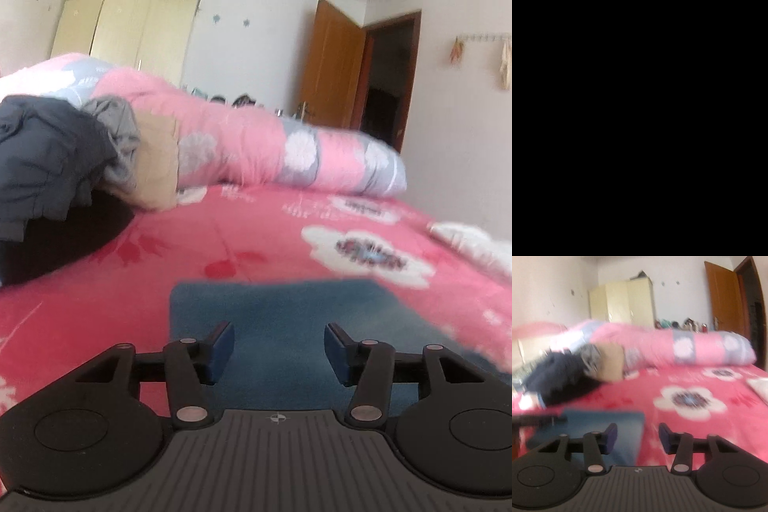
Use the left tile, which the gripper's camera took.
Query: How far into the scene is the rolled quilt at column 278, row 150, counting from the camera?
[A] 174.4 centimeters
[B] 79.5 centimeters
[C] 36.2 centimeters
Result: [B] 79.5 centimeters
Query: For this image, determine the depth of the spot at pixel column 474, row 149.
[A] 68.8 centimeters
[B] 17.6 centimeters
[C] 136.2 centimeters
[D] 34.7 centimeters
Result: [C] 136.2 centimeters
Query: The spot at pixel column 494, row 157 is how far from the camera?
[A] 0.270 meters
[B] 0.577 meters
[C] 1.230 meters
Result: [C] 1.230 meters
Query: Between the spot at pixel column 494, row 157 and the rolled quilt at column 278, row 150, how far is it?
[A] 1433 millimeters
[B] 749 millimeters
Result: [A] 1433 millimeters
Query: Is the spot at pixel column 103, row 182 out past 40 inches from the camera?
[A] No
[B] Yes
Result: [A] No
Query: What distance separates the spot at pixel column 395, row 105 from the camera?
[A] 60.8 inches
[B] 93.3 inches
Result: [B] 93.3 inches
